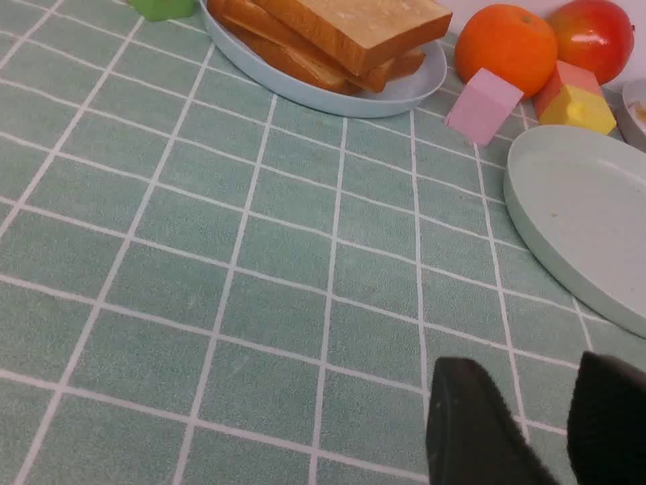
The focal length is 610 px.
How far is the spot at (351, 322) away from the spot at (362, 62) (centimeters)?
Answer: around 16 centimeters
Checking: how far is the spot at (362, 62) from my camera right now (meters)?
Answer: around 0.37 meters
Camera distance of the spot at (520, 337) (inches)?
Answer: around 13 inches
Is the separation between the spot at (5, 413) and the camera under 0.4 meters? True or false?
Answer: true
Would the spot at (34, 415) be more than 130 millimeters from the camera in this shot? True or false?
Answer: true
